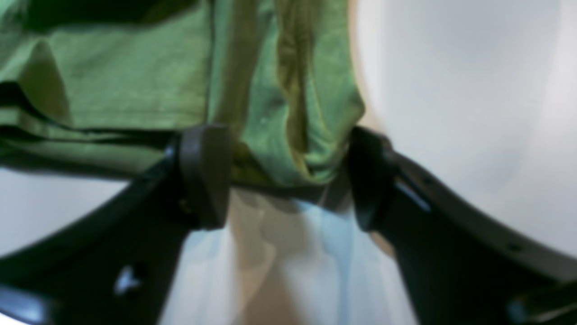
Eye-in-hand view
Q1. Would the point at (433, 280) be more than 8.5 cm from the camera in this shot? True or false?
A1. False

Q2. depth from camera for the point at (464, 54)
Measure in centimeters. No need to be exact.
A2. Roughly 12 cm from the viewpoint.

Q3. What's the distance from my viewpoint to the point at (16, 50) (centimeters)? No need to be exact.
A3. I'd estimate 12 cm.

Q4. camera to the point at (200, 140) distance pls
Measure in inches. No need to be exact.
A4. Roughly 3 in from the viewpoint.

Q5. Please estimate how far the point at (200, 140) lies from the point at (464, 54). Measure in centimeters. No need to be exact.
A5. About 13 cm.

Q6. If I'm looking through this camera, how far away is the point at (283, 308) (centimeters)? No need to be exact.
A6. The camera is 11 cm from the point at (283, 308).

